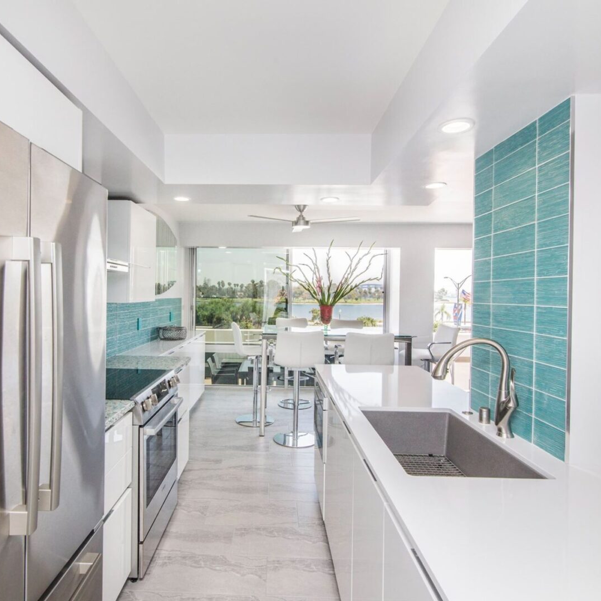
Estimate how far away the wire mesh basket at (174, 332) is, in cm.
499.6
